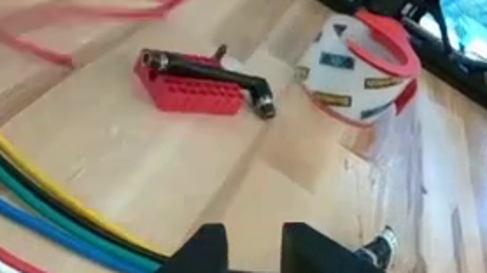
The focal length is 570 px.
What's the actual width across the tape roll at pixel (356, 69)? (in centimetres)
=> The breadth of the tape roll at pixel (356, 69) is about 8.0 centimetres.
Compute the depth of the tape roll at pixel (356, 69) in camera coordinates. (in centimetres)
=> Relative to the camera, the tape roll at pixel (356, 69) sits at a depth of 43.3 centimetres.
